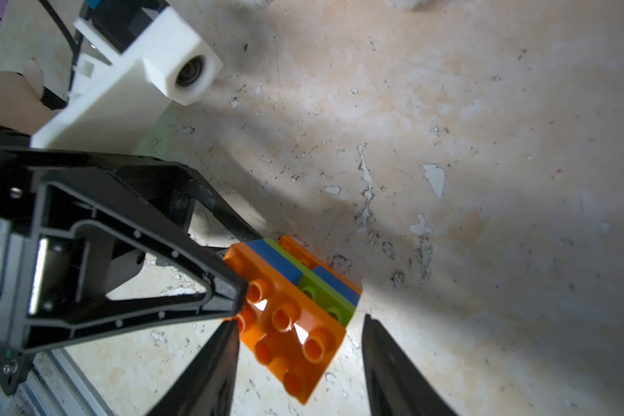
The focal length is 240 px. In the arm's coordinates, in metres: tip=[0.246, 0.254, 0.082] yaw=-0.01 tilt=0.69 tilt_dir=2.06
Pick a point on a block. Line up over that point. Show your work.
Block: pixel (292, 303)
Spot straight below the gripper: (295, 331)
Offset right in the picture ≈ -0.001 m
Offset up in the picture ≈ 0.010 m
Picture right, in the arm's axes = (cos(yaw), sin(yaw)) = (cos(-0.01), sin(-0.01)) = (1.000, -0.010)
Picture up, in the arm's axes = (-sin(yaw), cos(yaw)) = (0.010, 1.000)
Move = offset right × picture right + offset up × picture up = -0.001 × (1.000, -0.010) + 0.010 × (0.010, 1.000) = (-0.001, 0.010) m
Target = tip + move = (0.246, 0.254) + (-0.001, 0.010) = (0.245, 0.264) m
Length of the move = √((-0.001)² + 0.010²) = 0.010 m
Already lined up (within 0.02 m)? 0.010 < 0.02, so yes
